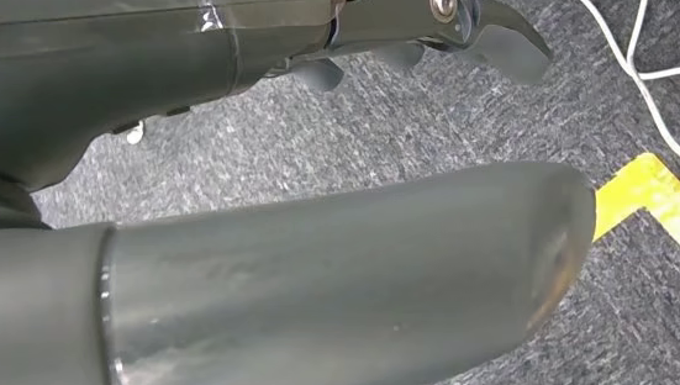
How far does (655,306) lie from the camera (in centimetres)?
52.2

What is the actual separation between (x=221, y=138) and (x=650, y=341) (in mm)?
705

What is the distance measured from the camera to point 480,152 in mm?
669

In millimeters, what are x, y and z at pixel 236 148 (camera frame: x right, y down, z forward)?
(-168, -72, 905)

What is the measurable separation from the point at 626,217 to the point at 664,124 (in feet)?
0.363

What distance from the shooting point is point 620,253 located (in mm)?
550

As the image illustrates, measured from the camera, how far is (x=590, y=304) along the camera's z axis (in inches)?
22.02

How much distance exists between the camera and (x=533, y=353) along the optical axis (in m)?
0.585

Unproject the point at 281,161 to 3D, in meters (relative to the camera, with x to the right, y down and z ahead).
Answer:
(-0.087, -0.048, 0.848)

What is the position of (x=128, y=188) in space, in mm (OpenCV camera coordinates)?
(-389, -7, 1039)

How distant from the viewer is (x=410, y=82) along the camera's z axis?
745mm

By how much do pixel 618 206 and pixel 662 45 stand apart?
0.618 ft

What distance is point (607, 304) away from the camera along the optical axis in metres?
0.549

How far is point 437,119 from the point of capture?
0.711m

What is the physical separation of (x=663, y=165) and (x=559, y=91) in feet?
0.490

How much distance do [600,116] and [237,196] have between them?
0.556 metres

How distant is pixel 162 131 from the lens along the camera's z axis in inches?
40.08
